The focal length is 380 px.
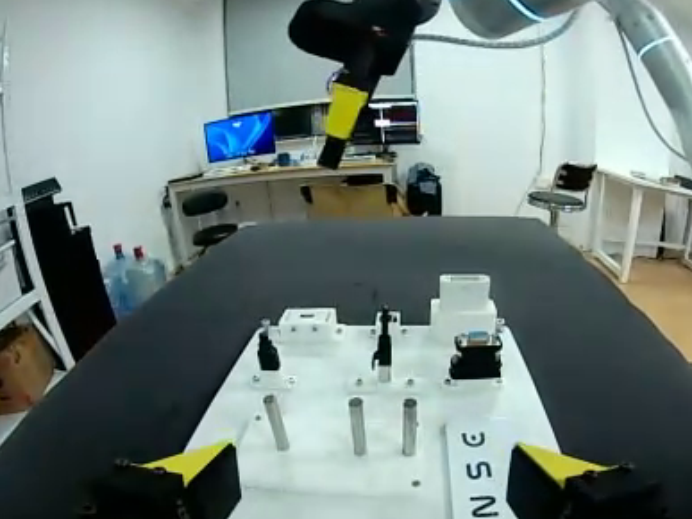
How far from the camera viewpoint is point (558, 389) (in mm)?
253

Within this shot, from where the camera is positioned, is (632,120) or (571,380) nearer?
(571,380)

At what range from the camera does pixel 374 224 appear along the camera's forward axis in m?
0.795

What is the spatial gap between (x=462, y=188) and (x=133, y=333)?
2.899 m

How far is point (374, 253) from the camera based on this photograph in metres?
0.605

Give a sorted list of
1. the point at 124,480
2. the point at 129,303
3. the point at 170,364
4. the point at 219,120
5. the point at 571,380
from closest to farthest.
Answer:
1. the point at 124,480
2. the point at 571,380
3. the point at 170,364
4. the point at 129,303
5. the point at 219,120

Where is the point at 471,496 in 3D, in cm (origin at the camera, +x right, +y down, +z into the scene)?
(6.8, 12.9, 16.9)

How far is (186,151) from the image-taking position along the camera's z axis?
2751 millimetres

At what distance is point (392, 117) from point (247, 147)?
1.181 m

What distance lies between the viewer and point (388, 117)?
2835 millimetres

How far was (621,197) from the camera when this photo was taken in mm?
2413

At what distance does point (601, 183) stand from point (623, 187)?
0.204m

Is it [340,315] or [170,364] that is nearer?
[170,364]

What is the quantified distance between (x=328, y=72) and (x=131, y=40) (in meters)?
1.650

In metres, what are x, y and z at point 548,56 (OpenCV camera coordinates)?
(1.602, -1.750, 2.468)

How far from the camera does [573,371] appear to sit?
0.893 feet

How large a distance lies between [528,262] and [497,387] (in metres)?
0.330

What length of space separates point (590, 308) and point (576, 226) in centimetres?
288.2

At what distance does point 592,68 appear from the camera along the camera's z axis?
2235 mm

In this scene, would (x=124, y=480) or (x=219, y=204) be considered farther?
(x=219, y=204)

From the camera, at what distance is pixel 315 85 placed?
9.927 ft

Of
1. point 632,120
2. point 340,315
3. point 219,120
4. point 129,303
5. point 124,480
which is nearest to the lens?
point 124,480

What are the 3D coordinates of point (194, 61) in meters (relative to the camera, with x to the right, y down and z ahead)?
(-1.279, -1.691, 2.678)
